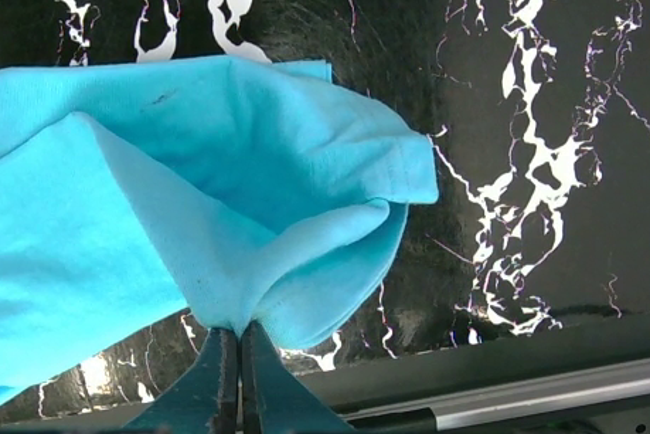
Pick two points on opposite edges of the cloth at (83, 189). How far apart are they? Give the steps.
Real size ≈ 13.2 cm
Opposite edges: (54, 69), (119, 339)
Apparent size = √((119 - 54)² + (339 - 69)²) = 278 px
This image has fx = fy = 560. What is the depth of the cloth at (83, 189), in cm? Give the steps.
Depth = focal length × real size / apparent size = 560 × 13.2 / 278 = 26.6 cm
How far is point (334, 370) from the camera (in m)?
0.319
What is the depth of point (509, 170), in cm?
28.6
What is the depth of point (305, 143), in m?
0.220
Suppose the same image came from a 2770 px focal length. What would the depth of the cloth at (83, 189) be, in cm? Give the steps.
Depth = focal length × real size / apparent size = 2770 × 13.2 / 278 = 131.5 cm
